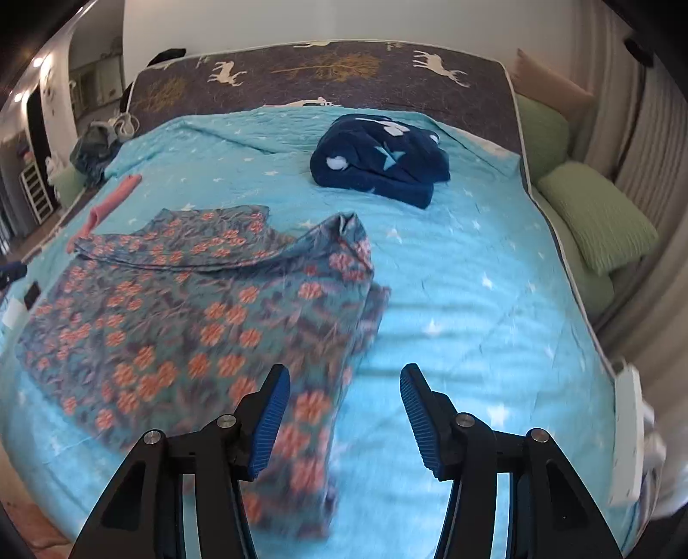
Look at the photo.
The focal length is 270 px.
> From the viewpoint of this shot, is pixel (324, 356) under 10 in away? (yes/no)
Yes
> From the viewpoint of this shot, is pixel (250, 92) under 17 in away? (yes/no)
No
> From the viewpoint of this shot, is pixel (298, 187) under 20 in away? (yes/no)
Yes
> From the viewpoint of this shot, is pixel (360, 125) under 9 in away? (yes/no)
No
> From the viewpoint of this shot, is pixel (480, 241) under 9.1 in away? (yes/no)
No
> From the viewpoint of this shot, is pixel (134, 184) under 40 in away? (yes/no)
Yes
